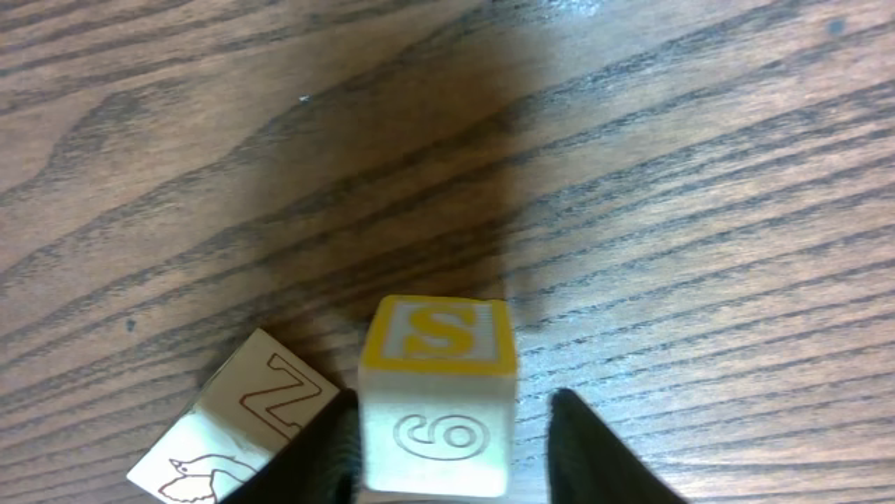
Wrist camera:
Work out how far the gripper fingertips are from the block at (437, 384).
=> 0.8 inches
